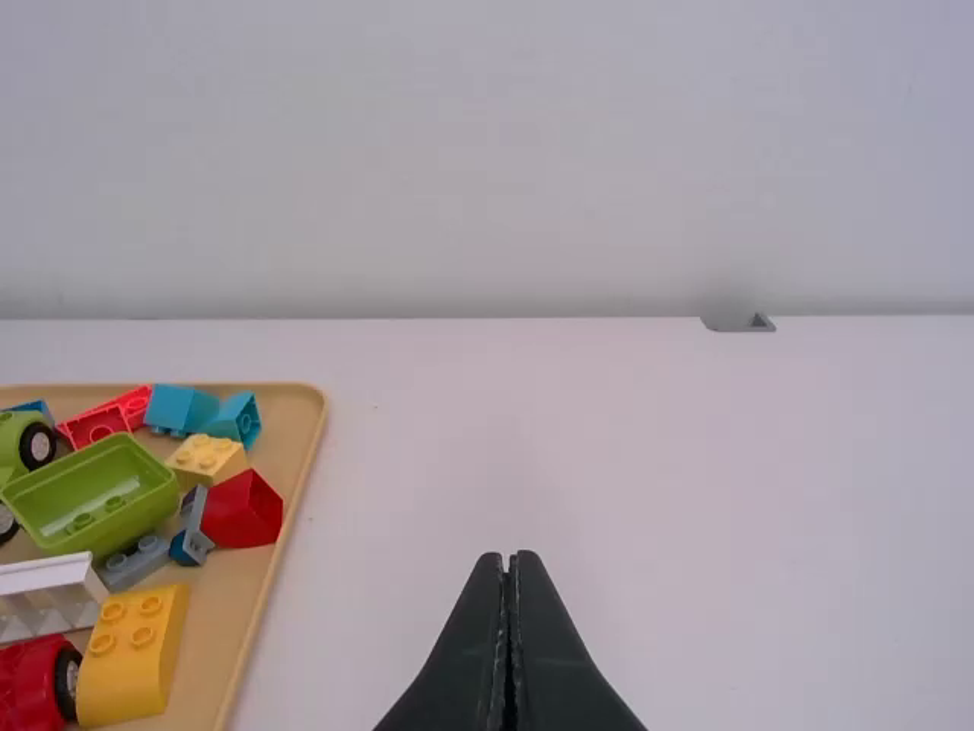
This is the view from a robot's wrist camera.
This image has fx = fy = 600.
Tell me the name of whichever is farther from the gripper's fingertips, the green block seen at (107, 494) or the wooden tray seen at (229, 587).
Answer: green block
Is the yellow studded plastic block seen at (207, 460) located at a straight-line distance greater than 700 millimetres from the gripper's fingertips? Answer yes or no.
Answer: No
